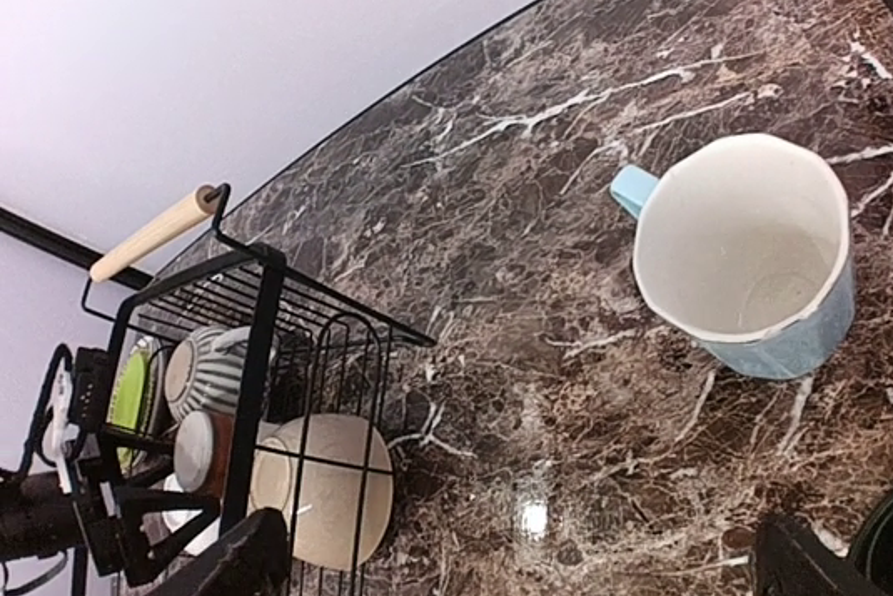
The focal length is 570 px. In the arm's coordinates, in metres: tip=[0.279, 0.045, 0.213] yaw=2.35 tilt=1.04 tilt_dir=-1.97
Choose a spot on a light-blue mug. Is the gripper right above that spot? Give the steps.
Light-blue mug: pixel (741, 252)
Going straight down, the gripper lands at: (753, 526)
Error right in the image ~ 0.020 m (measured parallel to the ground, though from here the point appears left of the landing spot)
Error up in the image ~ 0.127 m
Image right, in the arm's axes = (cos(yaw), sin(yaw)) = (cos(2.35), sin(2.35)) = (-0.703, 0.711)
Image up, in the arm's axes = (-sin(yaw), cos(yaw)) = (-0.711, -0.703)
Move = error right * image right + error up * image up = 0.020 * (-0.703, 0.711) + 0.127 * (-0.711, -0.703) = (-0.104, -0.075) m
Target = tip + move = (0.279, 0.045) + (-0.104, -0.075) = (0.175, -0.030) m
Distance to move = sqrt((-0.104)**2 + (-0.075)**2) = 0.128 m
Lined up (within 0.02 m)? 0.128 >= 0.02, so no
